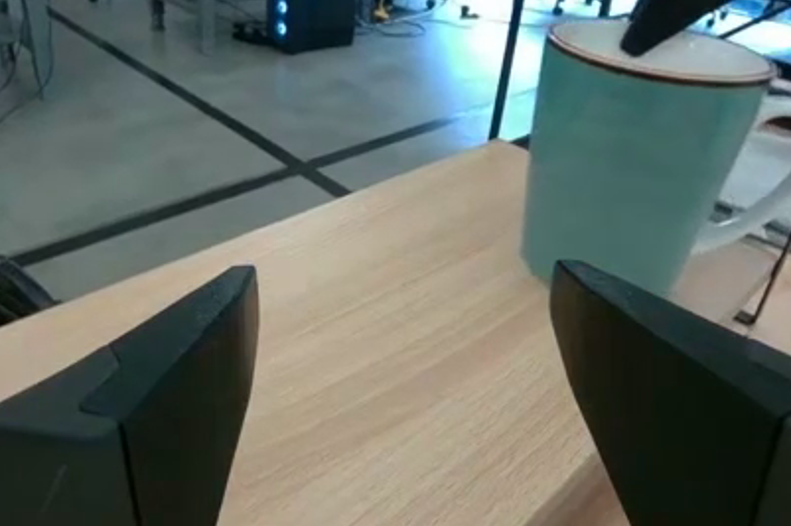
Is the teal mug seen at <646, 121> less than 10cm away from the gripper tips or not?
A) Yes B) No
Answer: B
